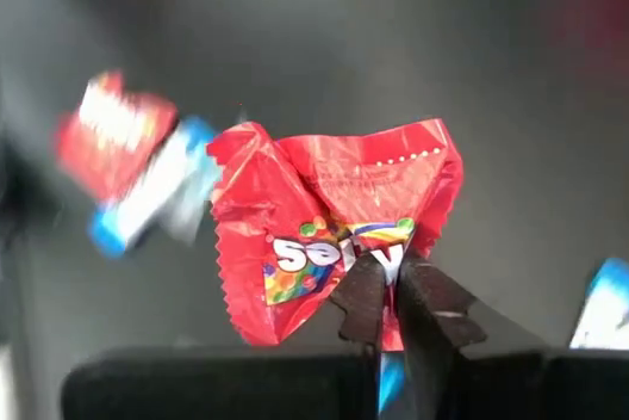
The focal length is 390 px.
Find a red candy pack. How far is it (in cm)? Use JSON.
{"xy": [325, 199], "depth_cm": 10.5}
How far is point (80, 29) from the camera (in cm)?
31.9
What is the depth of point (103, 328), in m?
0.25
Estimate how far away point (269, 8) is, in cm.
30.1
